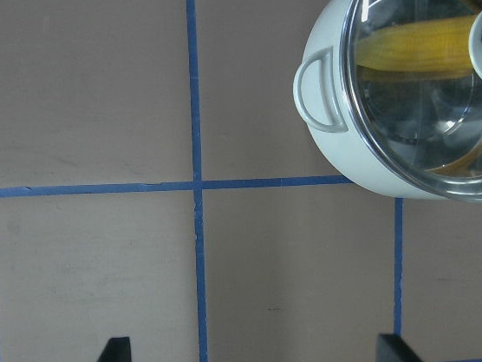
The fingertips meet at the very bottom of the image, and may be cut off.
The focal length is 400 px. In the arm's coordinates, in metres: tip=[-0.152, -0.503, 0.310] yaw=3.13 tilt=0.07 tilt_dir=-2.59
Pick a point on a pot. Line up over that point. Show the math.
Pot: at (347, 156)
Where the gripper would land: (213, 232)
Error right in the picture ≈ 0.121 m
Error up in the picture ≈ 0.082 m
Picture right, in the arm's axes = (cos(yaw), sin(yaw)) = (cos(3.13), sin(3.13)) = (-1.000, 0.012)
Picture up, in the arm's axes = (-sin(yaw), cos(yaw)) = (-0.012, -1.000)
Move = error right · picture right + error up · picture up = 0.121 · (-1.000, 0.012) + 0.082 · (-0.012, -1.000) = (-0.122, -0.081) m
New position = tip + move = (-0.152, -0.503) + (-0.122, -0.081) = (-0.274, -0.584) m
Distance to move = √((-0.122)² + (-0.081)²) = 0.146 m
Lined up already (within 0.02 m)? 0.146 ≥ 0.02, so no
